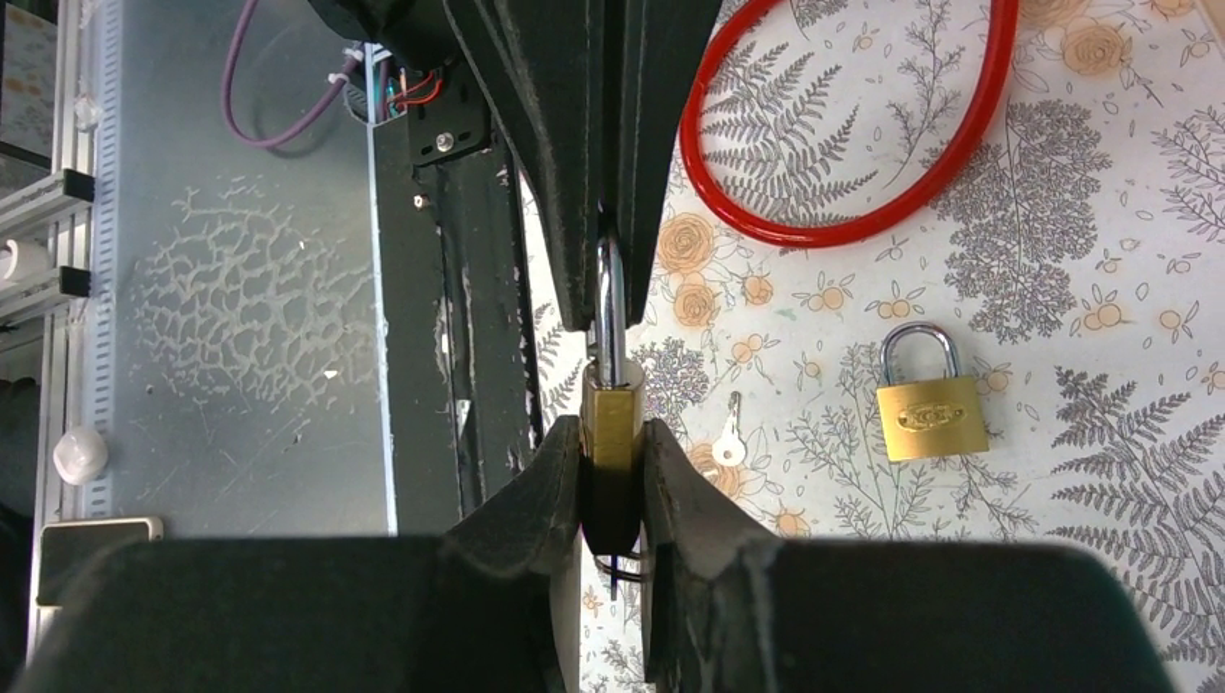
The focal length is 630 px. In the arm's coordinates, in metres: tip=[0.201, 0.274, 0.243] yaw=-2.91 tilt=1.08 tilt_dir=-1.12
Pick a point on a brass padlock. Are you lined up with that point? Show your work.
Brass padlock: pixel (933, 425)
Where the gripper would land if lowered vertically: (772, 446)
Offset right in the picture ≈ 0.085 m
Offset up in the picture ≈ 0.010 m
Picture right, in the arm's axes = (cos(yaw), sin(yaw)) = (cos(-2.91), sin(-2.91)) = (-0.973, -0.230)
Picture up, in the arm's axes = (-sin(yaw), cos(yaw)) = (0.230, -0.973)
Move = offset right × picture right + offset up × picture up = 0.085 × (-0.973, -0.230) + 0.010 × (0.230, -0.973) = (-0.080, -0.029) m
Goal = tip + move = (0.201, 0.274) + (-0.080, -0.029) = (0.121, 0.245) m
Length of the move = √((-0.080)² + (-0.029)²) = 0.085 m
Lined up (within 0.02 m)? 0.085 ≥ 0.02, so no
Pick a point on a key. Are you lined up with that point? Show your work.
Key: pixel (728, 451)
Where the gripper would land if lowered vertically: (772, 446)
Offset right in the picture ≈ -0.026 m
Offset up in the picture ≈ -0.002 m
Picture right, in the arm's axes = (cos(yaw), sin(yaw)) = (cos(-2.91), sin(-2.91)) = (-0.973, -0.230)
Picture up, in the arm's axes = (-sin(yaw), cos(yaw)) = (0.230, -0.973)
Move = offset right × picture right + offset up × picture up = -0.026 × (-0.973, -0.230) + (-0.002) × (0.230, -0.973) = (0.025, 0.008) m
Goal = tip + move = (0.201, 0.274) + (0.025, 0.008) = (0.226, 0.282) m
Length of the move = √(0.025² + 0.008²) = 0.026 m
Lined up (within 0.02 m)? 0.026 ≥ 0.02, so no
